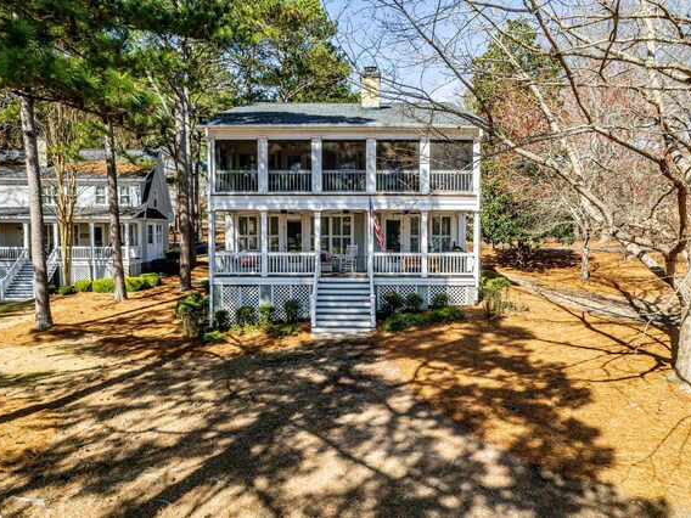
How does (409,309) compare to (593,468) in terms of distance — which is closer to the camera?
(593,468)

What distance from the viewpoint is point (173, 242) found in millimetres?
47941

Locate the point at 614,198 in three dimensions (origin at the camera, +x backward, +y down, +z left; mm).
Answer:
(-11602, -1742, -7792)

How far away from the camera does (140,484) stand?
560 cm

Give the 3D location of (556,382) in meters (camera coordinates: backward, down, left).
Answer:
(-8.08, 2.47, -4.24)

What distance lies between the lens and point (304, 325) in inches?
548

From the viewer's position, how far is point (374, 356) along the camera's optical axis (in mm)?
10749

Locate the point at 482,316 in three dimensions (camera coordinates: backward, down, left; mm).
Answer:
(-13373, 1904, -4525)

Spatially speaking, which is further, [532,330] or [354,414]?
[532,330]

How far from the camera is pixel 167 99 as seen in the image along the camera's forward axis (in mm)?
19012

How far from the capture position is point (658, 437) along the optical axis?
19.5 ft

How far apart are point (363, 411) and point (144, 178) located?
23.2 meters

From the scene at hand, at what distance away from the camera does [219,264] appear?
1494 cm

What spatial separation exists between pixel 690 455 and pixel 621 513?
6.21 feet

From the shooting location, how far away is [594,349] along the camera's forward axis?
9483mm

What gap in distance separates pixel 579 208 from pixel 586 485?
5600mm

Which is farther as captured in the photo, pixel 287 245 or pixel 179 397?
pixel 287 245

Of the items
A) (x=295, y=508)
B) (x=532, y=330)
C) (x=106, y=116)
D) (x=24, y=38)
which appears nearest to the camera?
(x=295, y=508)

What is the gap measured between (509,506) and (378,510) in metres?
1.54

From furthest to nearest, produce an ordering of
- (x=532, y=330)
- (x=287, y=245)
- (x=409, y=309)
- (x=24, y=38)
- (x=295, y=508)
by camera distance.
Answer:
1. (x=287, y=245)
2. (x=409, y=309)
3. (x=532, y=330)
4. (x=24, y=38)
5. (x=295, y=508)

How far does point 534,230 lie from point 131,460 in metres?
18.8

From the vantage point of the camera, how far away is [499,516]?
4626mm

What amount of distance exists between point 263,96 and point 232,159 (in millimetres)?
13049
